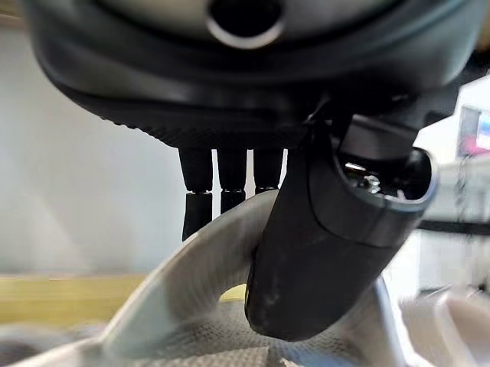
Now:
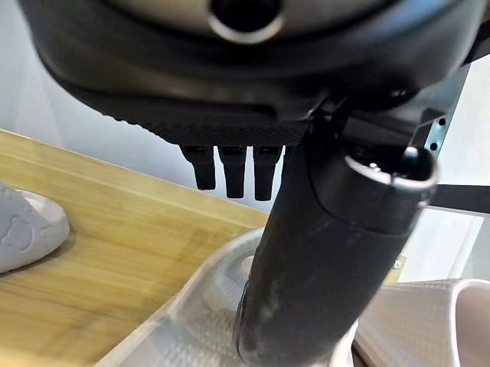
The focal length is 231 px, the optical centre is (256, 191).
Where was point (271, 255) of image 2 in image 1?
on the gripper
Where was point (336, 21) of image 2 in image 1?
on the gripper
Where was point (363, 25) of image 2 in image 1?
on the gripper
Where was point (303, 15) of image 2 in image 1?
on the gripper
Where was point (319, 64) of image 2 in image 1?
on the gripper
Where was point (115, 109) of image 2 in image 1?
on the gripper
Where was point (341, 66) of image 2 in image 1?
on the gripper
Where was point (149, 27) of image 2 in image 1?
on the gripper
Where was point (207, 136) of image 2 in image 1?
on the gripper
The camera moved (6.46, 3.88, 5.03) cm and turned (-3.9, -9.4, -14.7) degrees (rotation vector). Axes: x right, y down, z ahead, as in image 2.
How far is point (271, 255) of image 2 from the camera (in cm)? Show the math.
Match in image 1: it moves with the camera, so can't triangulate
Estimated depth: about 7.1 cm
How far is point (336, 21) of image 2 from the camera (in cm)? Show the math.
Match in image 1: it moves with the camera, so can't triangulate
Estimated depth: about 3.9 cm
